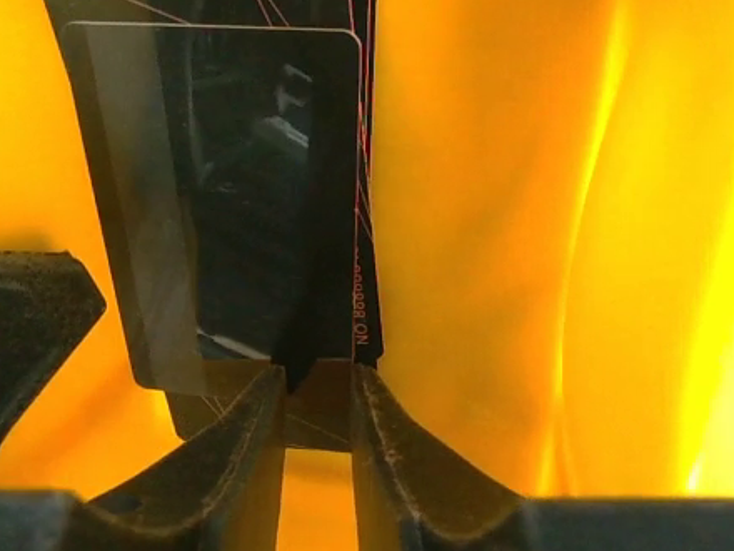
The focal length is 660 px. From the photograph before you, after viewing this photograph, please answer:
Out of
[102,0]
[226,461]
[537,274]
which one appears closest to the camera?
[226,461]

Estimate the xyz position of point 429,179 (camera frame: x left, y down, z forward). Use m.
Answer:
(-0.012, -0.019, 0.129)

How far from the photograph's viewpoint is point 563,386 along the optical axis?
142mm

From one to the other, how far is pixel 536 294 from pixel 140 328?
0.087m

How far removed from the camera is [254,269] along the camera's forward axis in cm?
13.3

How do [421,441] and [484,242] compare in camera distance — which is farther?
[484,242]

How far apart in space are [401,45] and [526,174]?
0.033m

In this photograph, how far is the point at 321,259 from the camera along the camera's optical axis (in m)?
0.130

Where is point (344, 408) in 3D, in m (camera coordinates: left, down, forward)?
(0.005, 0.030, 0.145)

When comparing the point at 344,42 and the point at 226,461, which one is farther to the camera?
the point at 344,42

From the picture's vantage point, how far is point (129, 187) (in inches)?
5.07

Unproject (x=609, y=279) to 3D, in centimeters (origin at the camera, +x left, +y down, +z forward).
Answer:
(-4.4, 0.1, 12.2)

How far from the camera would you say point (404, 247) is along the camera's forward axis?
0.444 feet

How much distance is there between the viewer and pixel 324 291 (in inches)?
5.22

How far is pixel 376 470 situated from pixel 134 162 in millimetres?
78

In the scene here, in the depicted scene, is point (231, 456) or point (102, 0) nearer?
point (231, 456)

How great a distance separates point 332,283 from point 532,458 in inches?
2.48

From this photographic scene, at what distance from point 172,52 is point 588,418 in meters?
0.107

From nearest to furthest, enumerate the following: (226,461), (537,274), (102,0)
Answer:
(226,461) < (102,0) < (537,274)

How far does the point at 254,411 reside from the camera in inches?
4.39

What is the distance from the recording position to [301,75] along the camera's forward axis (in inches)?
4.60

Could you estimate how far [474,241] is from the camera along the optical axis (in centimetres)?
13.3

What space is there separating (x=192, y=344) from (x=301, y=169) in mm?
50
